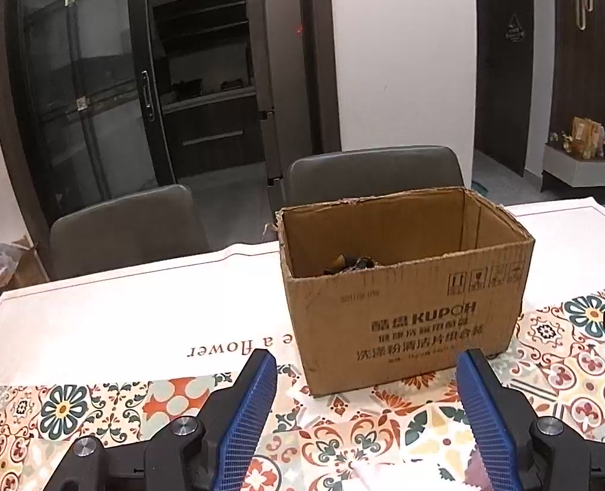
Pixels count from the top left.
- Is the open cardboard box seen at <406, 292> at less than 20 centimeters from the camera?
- No
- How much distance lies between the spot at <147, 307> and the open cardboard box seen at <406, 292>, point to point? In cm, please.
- Approximately 42.4 centimeters.
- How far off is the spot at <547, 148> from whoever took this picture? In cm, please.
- Roughly 217.0 centimeters.
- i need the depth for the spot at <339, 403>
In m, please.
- Looks like 0.348 meters.
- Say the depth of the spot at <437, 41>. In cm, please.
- Depth: 120.3 centimeters.
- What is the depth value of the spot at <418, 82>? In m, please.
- Around 1.289 meters.
